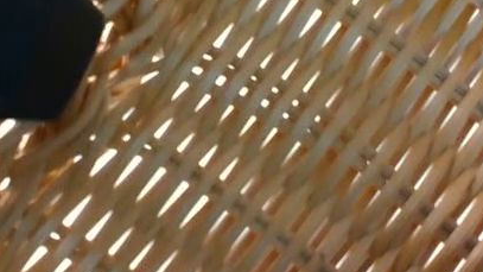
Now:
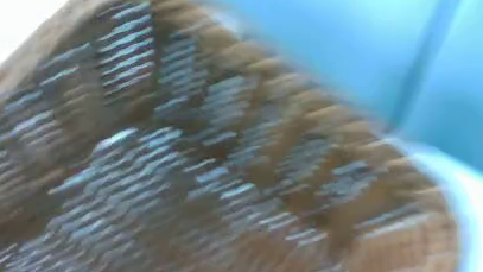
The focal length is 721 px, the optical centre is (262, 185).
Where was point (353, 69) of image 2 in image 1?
out of view
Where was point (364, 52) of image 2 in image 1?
out of view
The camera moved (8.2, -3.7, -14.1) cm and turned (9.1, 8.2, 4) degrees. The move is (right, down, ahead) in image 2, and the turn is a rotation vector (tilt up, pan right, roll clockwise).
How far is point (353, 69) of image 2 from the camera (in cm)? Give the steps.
Match in image 1: out of view, so can't triangulate
Depth by eye ≈ 61.0 cm
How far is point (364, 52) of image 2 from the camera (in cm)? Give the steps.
Match in image 1: out of view, so can't triangulate
Depth by eye ≈ 59.6 cm
